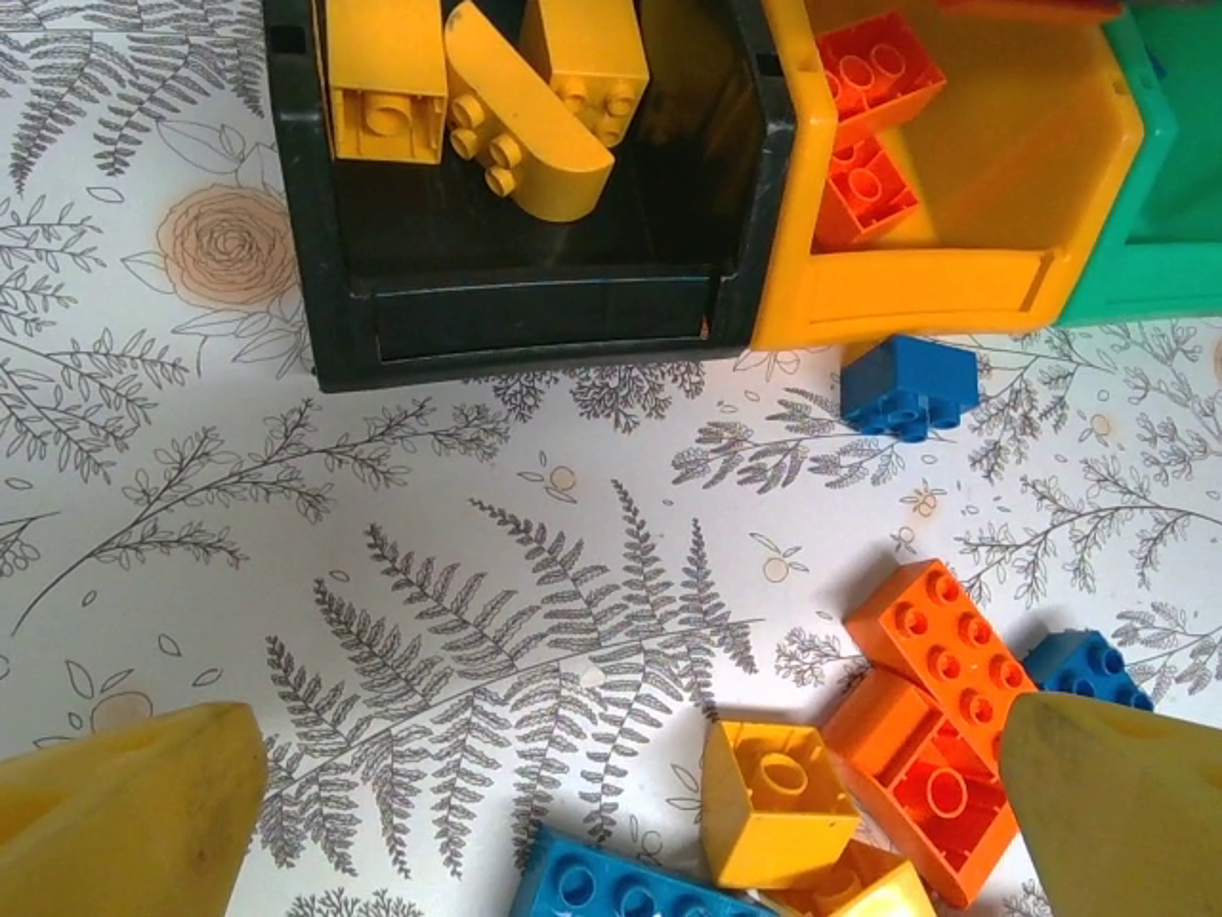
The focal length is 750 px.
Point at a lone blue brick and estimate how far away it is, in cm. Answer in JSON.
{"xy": [909, 383], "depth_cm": 23.1}
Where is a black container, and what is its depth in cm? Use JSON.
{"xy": [535, 325], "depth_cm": 19.3}
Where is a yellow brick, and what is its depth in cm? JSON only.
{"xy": [778, 797], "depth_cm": 19.1}
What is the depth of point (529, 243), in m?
0.238
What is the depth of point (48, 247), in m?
0.200
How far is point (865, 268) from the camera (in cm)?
21.9
